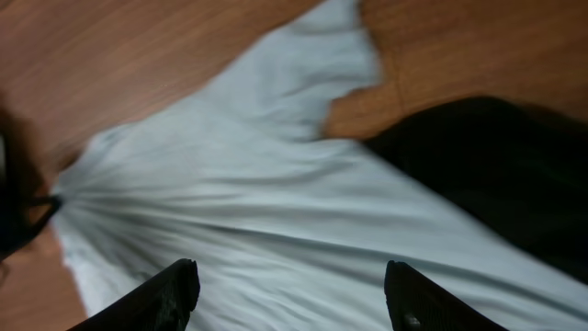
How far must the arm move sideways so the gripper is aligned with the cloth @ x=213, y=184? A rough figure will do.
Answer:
left: 10 centimeters
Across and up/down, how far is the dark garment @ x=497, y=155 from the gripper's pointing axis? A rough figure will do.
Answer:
right: 20 centimeters and down: 4 centimeters
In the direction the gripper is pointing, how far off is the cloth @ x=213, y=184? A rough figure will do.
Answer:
about 27 centimeters
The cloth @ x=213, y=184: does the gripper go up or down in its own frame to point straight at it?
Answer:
down
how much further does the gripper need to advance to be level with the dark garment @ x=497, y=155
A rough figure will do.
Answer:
about 20 centimeters
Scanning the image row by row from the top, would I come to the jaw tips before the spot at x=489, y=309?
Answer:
yes
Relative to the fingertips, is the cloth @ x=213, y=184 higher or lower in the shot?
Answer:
higher
